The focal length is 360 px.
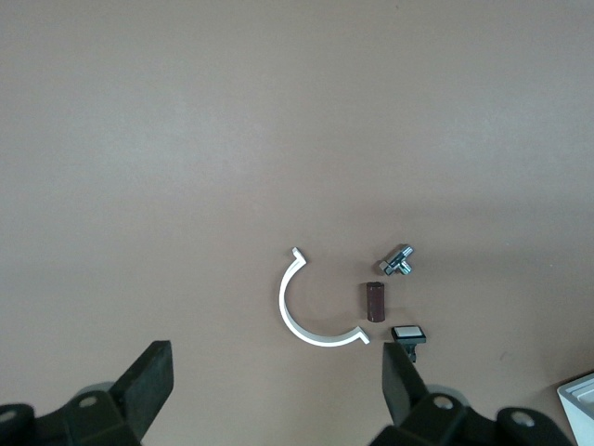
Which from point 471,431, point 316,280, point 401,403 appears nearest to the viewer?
point 471,431

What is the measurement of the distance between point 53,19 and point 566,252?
898 mm

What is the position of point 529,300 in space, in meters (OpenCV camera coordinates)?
(0.393, 0.126, 0.611)

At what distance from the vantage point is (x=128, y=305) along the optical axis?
609 mm

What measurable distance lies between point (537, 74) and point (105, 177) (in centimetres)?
70.5

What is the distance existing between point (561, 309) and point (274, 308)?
49.4 cm

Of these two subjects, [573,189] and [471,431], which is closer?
[471,431]

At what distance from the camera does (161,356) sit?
0.464ft

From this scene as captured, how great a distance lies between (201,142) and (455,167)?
1.338ft

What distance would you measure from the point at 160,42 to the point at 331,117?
0.288m

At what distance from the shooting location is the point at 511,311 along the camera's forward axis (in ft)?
2.014

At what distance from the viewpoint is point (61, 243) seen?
0.592m

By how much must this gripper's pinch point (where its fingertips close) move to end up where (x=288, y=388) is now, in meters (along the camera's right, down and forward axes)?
(-0.010, 0.223, 0.468)

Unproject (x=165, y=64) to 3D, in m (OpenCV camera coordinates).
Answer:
(-0.208, -0.251, 0.552)

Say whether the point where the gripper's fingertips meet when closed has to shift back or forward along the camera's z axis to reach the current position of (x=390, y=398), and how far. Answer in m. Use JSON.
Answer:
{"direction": "back", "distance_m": 0.027}

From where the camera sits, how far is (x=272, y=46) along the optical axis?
0.549 meters

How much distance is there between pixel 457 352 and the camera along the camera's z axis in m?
0.624

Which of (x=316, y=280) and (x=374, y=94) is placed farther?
(x=316, y=280)

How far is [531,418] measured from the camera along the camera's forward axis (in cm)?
10.1

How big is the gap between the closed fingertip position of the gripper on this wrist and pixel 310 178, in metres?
0.439

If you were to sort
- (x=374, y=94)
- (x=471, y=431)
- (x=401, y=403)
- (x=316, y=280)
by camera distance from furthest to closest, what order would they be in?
(x=316, y=280) > (x=374, y=94) > (x=401, y=403) > (x=471, y=431)

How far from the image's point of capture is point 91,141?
1.865 feet

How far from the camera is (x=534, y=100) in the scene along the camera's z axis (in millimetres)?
563

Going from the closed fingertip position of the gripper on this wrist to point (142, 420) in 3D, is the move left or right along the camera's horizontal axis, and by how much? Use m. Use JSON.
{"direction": "left", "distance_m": 0.046}

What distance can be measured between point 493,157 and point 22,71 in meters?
0.751

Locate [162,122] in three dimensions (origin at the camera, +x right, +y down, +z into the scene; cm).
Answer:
(-21.6, -16.5, 56.5)
